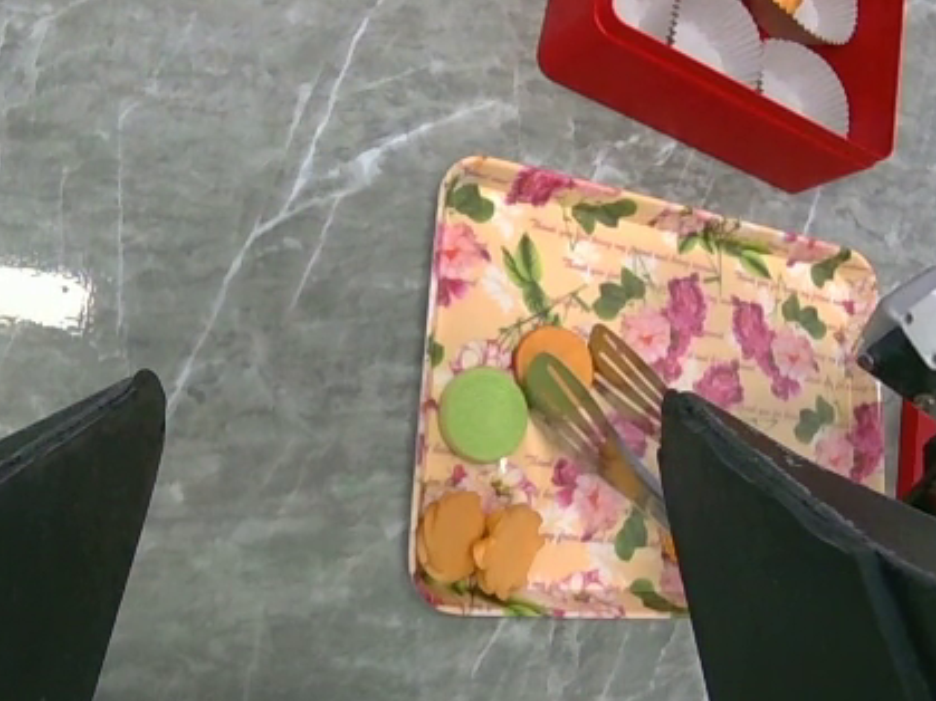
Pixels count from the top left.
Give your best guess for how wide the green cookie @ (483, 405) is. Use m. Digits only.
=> 0.043
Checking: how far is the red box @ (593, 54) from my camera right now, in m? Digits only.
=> 0.437
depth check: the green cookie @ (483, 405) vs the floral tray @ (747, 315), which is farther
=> floral tray
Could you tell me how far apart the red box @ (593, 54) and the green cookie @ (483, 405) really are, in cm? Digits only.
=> 18.3
